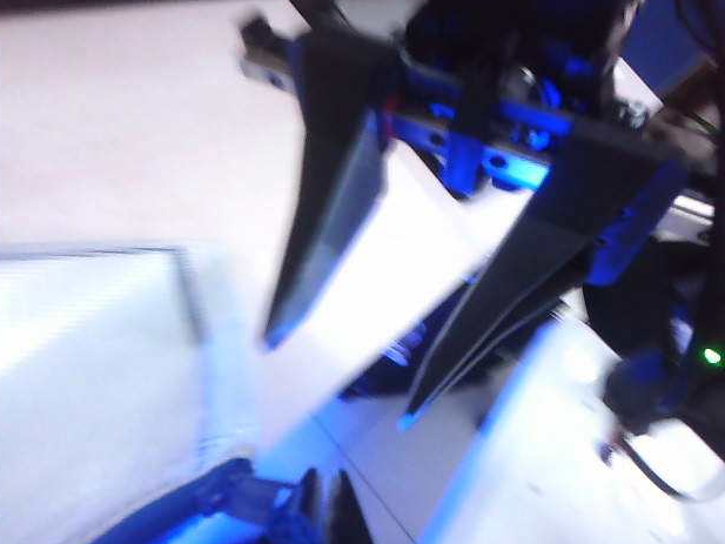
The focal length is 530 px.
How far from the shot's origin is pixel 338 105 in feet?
0.469

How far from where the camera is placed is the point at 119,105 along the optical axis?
0.354 metres

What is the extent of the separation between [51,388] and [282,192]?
0.631 feet

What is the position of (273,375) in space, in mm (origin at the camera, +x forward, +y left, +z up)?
(313, 52, -61)

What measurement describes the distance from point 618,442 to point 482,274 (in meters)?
0.378

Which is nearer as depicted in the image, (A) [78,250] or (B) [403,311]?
(A) [78,250]

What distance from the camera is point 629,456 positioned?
0.426 meters

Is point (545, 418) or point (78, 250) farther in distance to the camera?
point (545, 418)

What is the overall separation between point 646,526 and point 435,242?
0.270 meters

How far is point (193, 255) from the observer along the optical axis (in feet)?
1.070

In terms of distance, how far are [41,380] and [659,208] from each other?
0.266 m

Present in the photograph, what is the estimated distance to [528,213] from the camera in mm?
125

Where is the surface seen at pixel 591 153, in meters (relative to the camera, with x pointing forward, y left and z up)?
(0.120, -0.052, 0.027)

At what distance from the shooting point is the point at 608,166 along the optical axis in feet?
0.390

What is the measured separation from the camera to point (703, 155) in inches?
5.06

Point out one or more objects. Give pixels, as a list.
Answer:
- blue zipper (169, 517)

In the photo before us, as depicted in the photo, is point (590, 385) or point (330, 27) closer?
point (330, 27)

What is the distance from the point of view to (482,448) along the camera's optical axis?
36.5 cm
